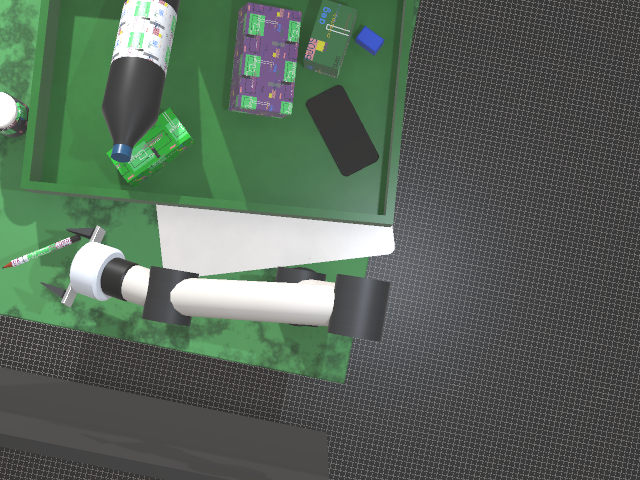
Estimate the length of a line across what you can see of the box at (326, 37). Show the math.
Actual size ≈ 5.8 cm
Edge pixels: (312, 33), (347, 44)
Size in the image = √((347 - 312)² + (44 - 33)²) = 37 px
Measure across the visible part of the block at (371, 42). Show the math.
Actual size ≈ 4.1 cm
Edge pixels: (359, 33), (379, 48)
Size in the image = √((379 - 359)² + (48 - 33)²) = 25 px
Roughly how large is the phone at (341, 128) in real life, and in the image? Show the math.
Actual size ≈ 14.4 cm
Edge pixels: (322, 92), (362, 168)
Size in the image = √((362 - 322)² + (168 - 92)²) = 86 px
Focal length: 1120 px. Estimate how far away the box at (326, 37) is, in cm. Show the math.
Depth = focal length × actual size / size in the image = 1120 × 5.8 / 37 = 175.6 cm
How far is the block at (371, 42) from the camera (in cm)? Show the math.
Depth = focal length × actual size / size in the image = 1120 × 4.1 / 25 = 183.7 cm
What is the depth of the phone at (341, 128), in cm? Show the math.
Depth = focal length × actual size / size in the image = 1120 × 14.4 / 86 = 187.5 cm
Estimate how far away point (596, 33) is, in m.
2.641
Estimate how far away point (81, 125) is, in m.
1.874
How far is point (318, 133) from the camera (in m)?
1.873
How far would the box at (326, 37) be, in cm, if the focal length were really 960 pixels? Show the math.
Depth = focal length × actual size / size in the image = 960 × 5.8 / 37 = 150.5 cm
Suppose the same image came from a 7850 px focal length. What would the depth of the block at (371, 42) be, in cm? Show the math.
Depth = focal length × actual size / size in the image = 7850 × 4.1 / 25 = 1287.4 cm
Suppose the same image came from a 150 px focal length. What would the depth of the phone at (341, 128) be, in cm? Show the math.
Depth = focal length × actual size / size in the image = 150 × 14.4 / 86 = 25.1 cm
